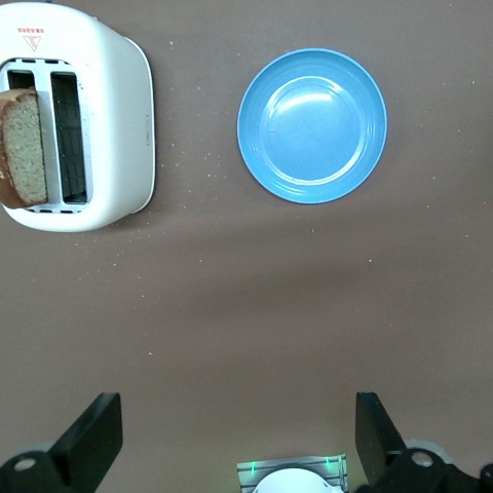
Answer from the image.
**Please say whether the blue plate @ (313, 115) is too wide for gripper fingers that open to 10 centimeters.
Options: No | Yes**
Yes

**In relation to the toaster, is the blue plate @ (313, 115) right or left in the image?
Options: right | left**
right

